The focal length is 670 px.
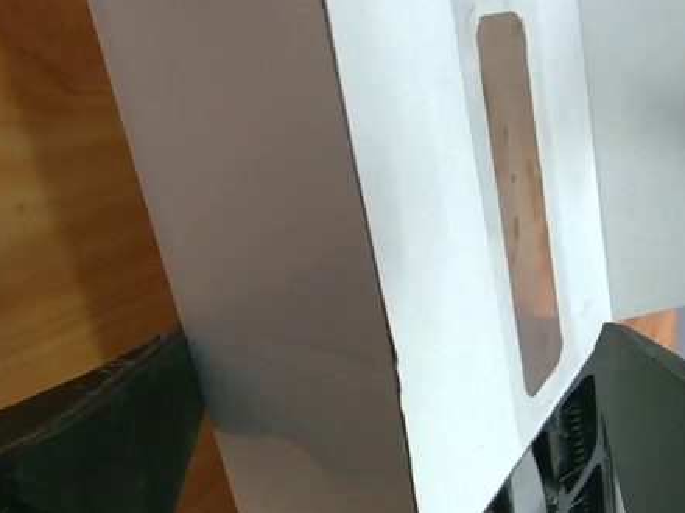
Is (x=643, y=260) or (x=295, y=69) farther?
(x=643, y=260)

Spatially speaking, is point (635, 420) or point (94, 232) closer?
point (635, 420)

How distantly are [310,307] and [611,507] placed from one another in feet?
1.101

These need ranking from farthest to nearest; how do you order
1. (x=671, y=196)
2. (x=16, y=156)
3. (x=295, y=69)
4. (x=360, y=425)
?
(x=671, y=196) > (x=16, y=156) > (x=360, y=425) > (x=295, y=69)

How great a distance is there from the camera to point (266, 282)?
12.6 cm

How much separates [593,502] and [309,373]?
0.977 ft

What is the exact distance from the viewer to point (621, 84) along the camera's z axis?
302 millimetres

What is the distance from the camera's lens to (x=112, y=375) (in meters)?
0.108

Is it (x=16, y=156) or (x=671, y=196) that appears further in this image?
(x=671, y=196)

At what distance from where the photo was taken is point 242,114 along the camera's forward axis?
0.115m

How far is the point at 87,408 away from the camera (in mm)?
94

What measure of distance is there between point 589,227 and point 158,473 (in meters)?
0.249

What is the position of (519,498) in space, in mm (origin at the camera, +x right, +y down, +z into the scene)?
(79, 107, 292)

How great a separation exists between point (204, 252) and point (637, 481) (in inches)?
3.50

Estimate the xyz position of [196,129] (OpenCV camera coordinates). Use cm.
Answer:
(-2.5, -2.2, 12.0)

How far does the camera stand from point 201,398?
0.140m

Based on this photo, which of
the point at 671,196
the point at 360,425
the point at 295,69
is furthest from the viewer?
the point at 671,196

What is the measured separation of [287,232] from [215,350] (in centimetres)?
3.1

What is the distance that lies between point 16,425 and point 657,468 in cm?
9.6

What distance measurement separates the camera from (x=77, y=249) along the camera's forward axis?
17.8 centimetres

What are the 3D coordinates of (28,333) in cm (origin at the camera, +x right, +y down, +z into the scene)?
(-7.5, 1.9, 17.0)

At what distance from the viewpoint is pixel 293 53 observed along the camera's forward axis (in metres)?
0.109

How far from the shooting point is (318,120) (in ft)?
0.364
